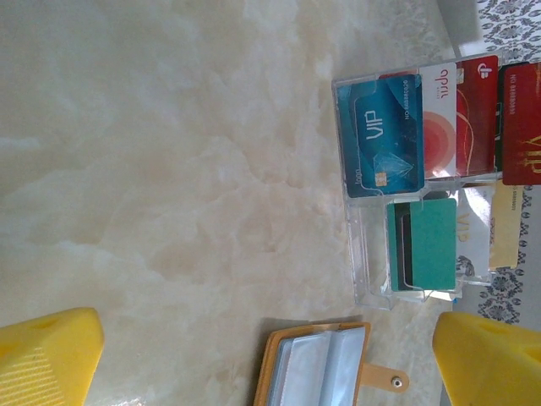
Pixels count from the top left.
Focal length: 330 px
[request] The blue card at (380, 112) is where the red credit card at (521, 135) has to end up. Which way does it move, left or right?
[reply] left
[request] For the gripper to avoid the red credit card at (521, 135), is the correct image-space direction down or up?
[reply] down
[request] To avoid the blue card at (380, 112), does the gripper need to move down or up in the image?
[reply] down
